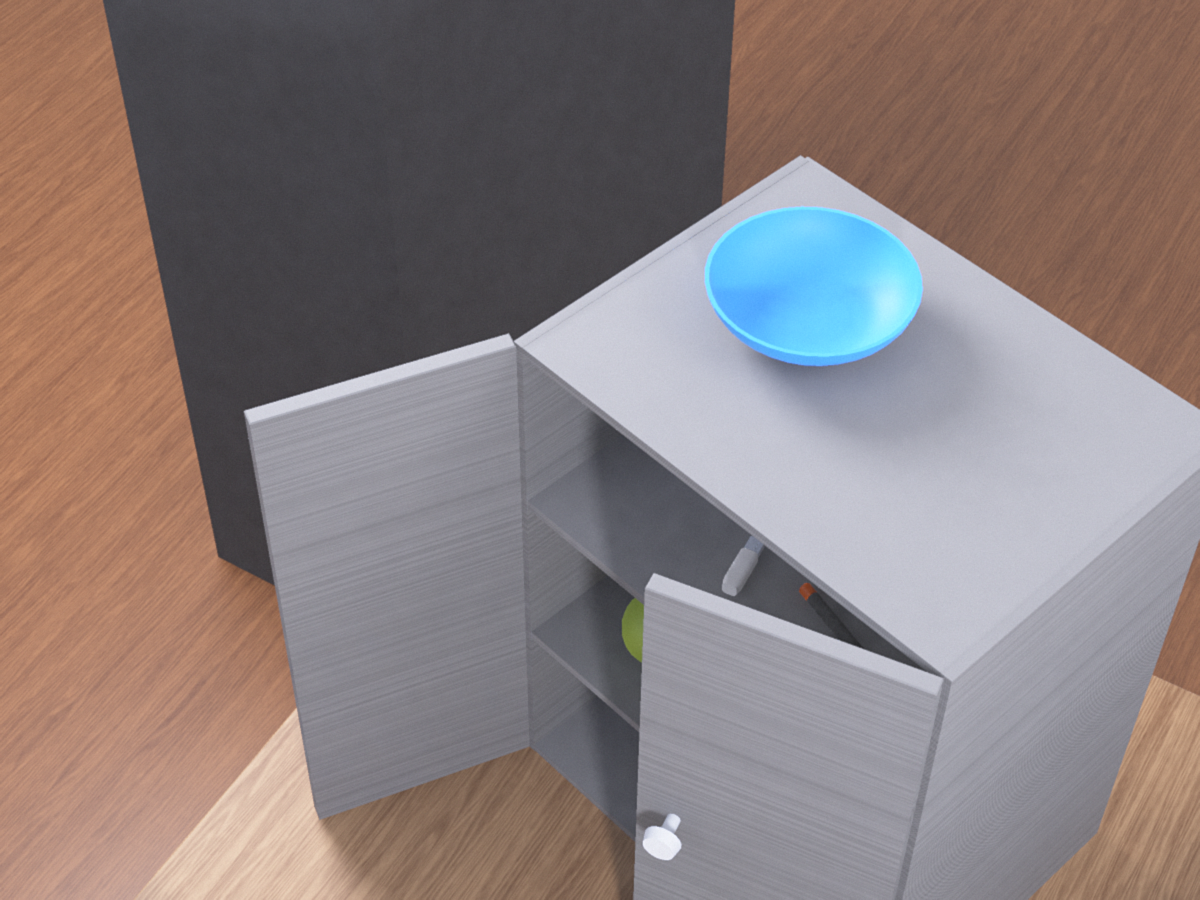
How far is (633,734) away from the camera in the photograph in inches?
71.51

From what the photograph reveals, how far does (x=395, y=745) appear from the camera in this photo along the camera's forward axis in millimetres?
1730

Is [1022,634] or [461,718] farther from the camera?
[461,718]

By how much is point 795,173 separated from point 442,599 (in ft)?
1.400

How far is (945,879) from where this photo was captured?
1499 mm

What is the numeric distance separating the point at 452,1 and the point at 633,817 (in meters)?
0.941

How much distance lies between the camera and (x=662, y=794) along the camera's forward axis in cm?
146.4

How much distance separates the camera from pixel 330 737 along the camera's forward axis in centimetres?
168.5

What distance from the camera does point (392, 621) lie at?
5.279 ft

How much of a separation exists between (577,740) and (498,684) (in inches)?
4.78

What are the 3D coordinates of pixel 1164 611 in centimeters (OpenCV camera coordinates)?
(41.3, 11.8, 151.3)

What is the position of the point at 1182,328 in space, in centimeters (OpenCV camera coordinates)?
(95.7, -20.0, 340.0)

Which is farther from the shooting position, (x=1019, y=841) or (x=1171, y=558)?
(x=1019, y=841)

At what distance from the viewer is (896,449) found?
1.381m

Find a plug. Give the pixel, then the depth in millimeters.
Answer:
(742, 567), 1505 millimeters

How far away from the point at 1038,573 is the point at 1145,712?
595mm

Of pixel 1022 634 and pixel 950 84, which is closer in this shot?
pixel 1022 634

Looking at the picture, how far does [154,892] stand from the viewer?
5.638 feet
